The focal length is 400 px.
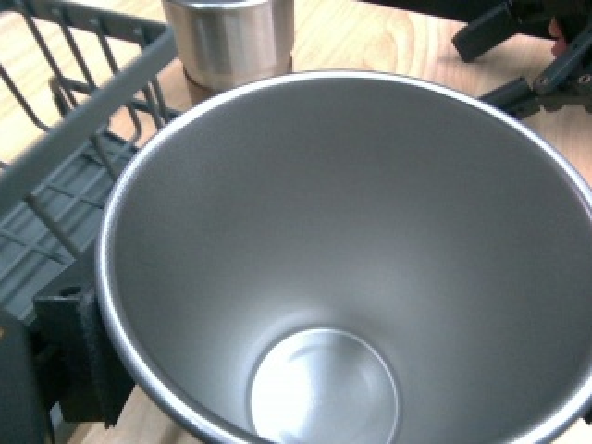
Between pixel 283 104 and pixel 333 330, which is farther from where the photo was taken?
pixel 333 330

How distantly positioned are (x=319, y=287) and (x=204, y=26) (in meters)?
0.15

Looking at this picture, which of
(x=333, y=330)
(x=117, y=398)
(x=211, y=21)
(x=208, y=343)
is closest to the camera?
(x=117, y=398)

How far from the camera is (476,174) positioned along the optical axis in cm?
9.1

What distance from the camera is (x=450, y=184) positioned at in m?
0.10

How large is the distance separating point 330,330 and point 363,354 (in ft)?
0.04

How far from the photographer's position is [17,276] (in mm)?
155

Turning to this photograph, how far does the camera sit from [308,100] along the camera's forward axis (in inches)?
3.67

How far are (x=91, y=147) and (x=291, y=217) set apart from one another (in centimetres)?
14.0

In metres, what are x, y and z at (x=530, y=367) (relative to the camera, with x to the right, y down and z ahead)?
(0.044, 0.027, 0.074)

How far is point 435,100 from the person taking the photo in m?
0.09

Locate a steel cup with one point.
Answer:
(350,241)

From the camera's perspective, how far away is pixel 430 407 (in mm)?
99

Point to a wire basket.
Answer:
(24, 185)

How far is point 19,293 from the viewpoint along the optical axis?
15.3 cm

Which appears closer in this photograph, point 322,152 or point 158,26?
point 322,152

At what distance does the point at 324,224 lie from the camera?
0.12m

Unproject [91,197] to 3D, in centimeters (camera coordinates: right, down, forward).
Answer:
(-9.4, -1.1, 18.4)

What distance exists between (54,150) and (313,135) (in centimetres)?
7.2
